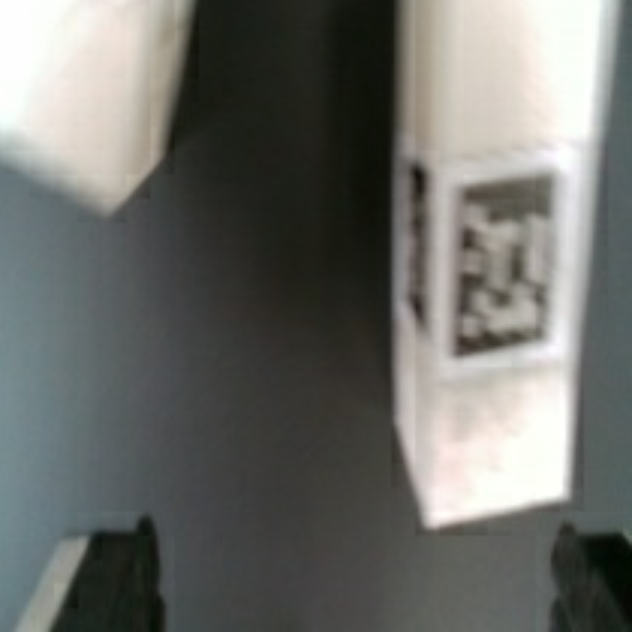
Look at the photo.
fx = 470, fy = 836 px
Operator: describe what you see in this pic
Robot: A blurry wrist-camera view of two white blocky parts over a dark grey surface, one with black-and-white tags on it, and dark gripper fingers at the bottom corners.
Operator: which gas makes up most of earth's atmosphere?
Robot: nitrogen
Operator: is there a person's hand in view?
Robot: no, none visible
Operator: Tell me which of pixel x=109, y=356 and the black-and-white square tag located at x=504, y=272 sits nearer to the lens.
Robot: The black-and-white square tag located at x=504, y=272.
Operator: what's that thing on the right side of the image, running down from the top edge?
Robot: It's a white rectangular block, maybe a furniture leg, with black-and-white tags on its sides.
